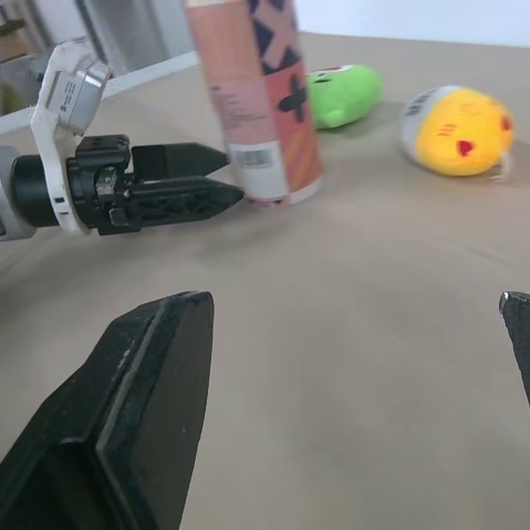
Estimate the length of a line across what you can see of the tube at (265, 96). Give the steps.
Actual size ~ 6.2 cm
Opposite edges: (214, 106), (306, 90)
Apparent size = sqrt((306 - 214)**2 + (106 - 90)**2) = 93 px
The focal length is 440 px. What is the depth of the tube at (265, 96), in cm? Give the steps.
Distance from the camera = focal length * actual size / apparent size = 440 * 6.2 / 93 = 29.3 cm
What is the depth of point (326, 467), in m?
0.15
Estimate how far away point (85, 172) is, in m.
0.27
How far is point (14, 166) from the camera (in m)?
0.27
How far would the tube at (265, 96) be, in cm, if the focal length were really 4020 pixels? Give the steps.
Distance from the camera = focal length * actual size / apparent size = 4020 * 6.2 / 93 = 268.0 cm
